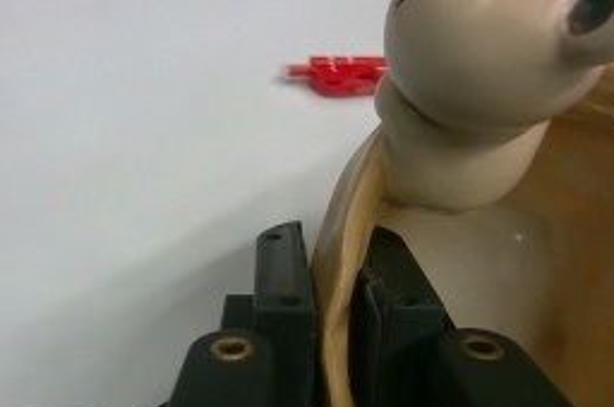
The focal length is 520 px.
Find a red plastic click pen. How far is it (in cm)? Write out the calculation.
Position in the image: (344, 75)
Opposite edges: (334, 56), (334, 96)
Size in pixels = 96 - 56 = 40 px
True size ~ 1.7 cm
Depth = focal length * true size / size in pixels = 520 * 1.7 / 40 = 22.1 cm
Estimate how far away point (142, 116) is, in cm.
21.0
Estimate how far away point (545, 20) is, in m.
0.063
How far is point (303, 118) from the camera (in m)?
0.211
